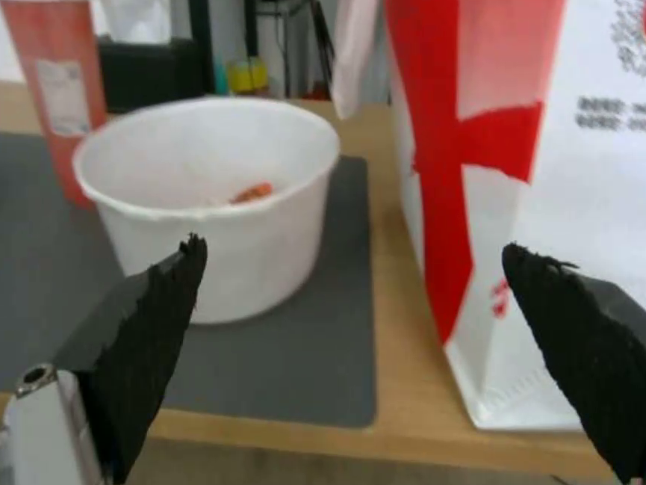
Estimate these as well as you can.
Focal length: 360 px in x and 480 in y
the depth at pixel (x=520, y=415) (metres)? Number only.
0.243
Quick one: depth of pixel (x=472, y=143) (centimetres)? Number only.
20.9
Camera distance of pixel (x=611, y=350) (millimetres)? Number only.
80
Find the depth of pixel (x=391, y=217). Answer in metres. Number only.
0.457
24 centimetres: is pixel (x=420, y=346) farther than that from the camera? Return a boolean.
true
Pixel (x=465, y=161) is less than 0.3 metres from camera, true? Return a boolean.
true
